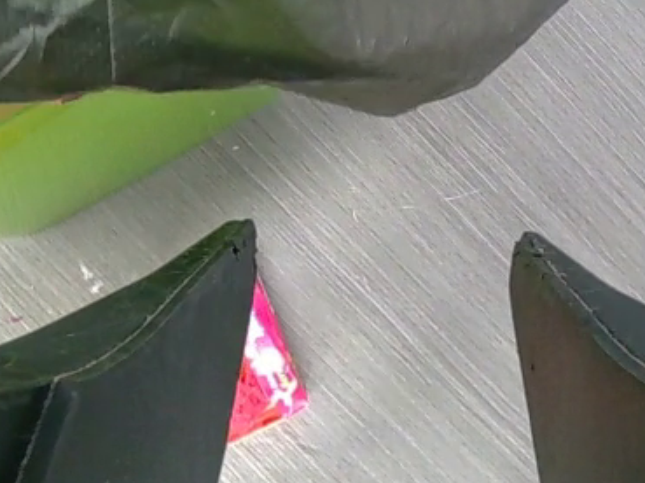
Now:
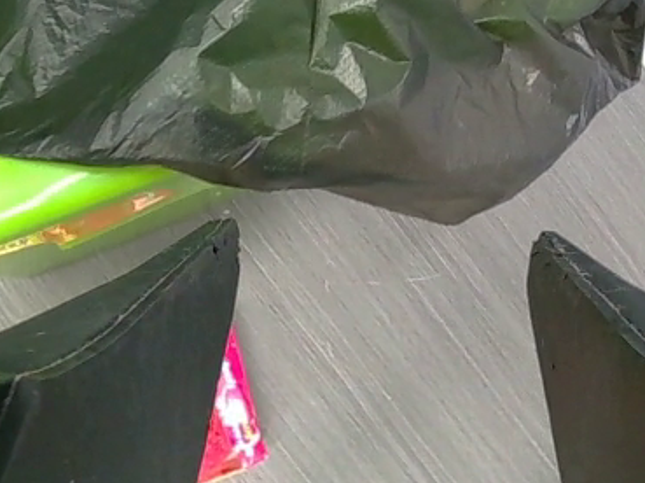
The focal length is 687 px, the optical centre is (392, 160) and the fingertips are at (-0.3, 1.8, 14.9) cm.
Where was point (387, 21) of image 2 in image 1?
out of view
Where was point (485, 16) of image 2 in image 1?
out of view
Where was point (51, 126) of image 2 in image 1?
out of view
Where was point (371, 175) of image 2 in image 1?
[239, 73]
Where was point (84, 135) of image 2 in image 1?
out of view
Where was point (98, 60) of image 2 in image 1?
out of view
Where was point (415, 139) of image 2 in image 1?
[295, 12]
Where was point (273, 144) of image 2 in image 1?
[56, 38]
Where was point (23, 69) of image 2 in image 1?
out of view
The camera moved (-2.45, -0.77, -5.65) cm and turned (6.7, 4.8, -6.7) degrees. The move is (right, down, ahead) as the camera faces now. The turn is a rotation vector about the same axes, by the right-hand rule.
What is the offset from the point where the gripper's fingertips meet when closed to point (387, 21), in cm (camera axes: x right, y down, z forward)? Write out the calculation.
In image 1: out of view, so can't triangulate
Depth ≈ 14.9 cm
Right of the camera = (x − centre x) × depth ÷ focal length = (387 − 392) × 14.9 ÷ 687 = -0.1 cm
Down from the camera = (y − centre y) × depth ÷ focal length = (21 − 160) × 14.9 ÷ 687 = -3.0 cm
Offset = (right, down, depth) − fingertips = (-0.1, -3.0, 14.9) − (-0.3, 1.8, 14.9) = (0.2, -4.8, 0.0) cm
Would the fingertips close on that exact spot? no
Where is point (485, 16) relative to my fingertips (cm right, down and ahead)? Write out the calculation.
In image 1: out of view, so can't triangulate
Depth ≈ 17.7 cm
Right of the camera = (x − centre x) × depth ÷ focal length = (485 − 392) × 17.7 ÷ 687 = 2.4 cm
Down from the camera = (y − centre y) × depth ÷ focal length = (16 − 160) × 17.7 ÷ 687 = -3.7 cm
Offset = (right, down, depth) − fingertips = (2.4, -3.7, 17.7) − (-0.3, 1.8, 14.9) = (2.7, -5.5, 2.8) cm
Would the fingertips close on that exact spot? no
